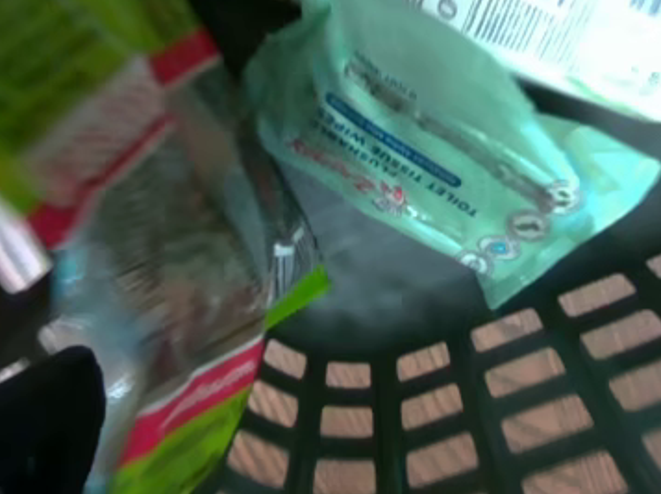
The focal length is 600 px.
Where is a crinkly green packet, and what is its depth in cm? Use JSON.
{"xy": [395, 111], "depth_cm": 18.4}
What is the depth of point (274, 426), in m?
0.196
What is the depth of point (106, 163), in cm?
12.0
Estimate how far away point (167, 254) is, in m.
0.134
